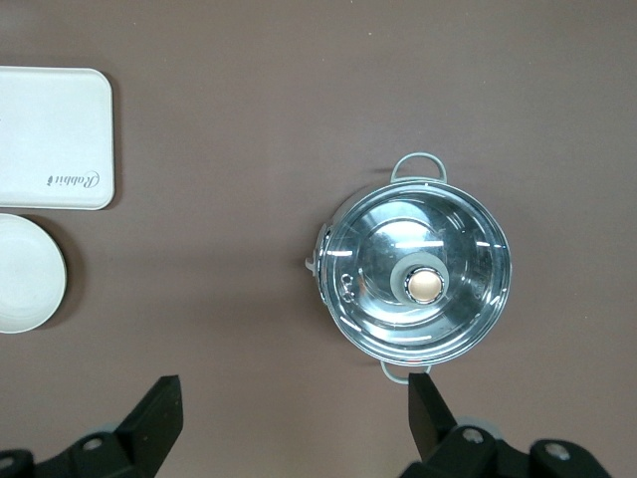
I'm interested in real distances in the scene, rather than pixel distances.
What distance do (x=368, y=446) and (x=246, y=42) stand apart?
0.695 meters

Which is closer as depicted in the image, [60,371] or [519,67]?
[519,67]

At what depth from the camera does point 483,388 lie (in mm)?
642

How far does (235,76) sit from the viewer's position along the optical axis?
0.599 metres

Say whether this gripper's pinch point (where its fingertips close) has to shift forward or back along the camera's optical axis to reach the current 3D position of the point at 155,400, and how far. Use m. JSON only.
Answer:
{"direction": "back", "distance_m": 0.037}

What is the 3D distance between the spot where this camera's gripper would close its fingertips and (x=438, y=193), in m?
0.381

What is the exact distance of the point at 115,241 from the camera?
2.084 ft

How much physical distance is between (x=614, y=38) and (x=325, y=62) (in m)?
0.434

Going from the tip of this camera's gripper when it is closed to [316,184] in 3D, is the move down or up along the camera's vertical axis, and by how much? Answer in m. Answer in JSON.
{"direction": "up", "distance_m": 0.149}

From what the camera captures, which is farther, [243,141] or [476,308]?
[243,141]

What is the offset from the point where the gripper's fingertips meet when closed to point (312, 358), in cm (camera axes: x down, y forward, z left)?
(13.9, 48.3, 0.4)

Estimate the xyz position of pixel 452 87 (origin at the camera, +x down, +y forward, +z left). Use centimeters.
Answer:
(-23.6, 59.0, -20.2)

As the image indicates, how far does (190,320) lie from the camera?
0.646 meters

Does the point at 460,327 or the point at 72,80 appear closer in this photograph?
the point at 460,327

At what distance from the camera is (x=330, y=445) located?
26.08 inches

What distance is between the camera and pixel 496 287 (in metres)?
0.507

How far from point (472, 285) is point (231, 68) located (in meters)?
0.487

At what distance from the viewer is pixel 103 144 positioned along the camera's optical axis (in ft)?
2.017

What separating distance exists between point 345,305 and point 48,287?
1.662 feet

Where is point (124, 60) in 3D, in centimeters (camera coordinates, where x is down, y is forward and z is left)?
(-28.4, 60.2, 30.9)

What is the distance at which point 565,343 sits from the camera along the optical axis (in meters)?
0.628

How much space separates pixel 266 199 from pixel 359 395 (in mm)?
364

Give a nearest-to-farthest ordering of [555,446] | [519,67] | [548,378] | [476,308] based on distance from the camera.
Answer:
[555,446], [476,308], [519,67], [548,378]

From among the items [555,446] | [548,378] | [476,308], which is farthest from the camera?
[548,378]

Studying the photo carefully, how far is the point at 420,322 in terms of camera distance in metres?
0.579

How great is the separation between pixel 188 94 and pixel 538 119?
54.8cm

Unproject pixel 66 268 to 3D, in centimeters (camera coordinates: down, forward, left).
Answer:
(4.7, 64.1, 42.7)
